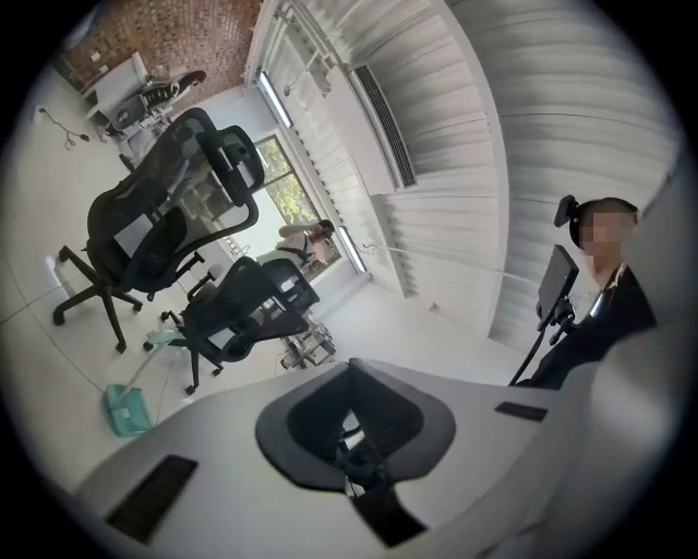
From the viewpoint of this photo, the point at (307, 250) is 2.07 metres away.
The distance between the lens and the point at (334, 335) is 5.18 metres.
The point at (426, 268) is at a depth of 3.83 metres.
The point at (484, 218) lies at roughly 2.03 metres from the camera.
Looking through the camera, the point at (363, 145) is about 2.29 metres away.
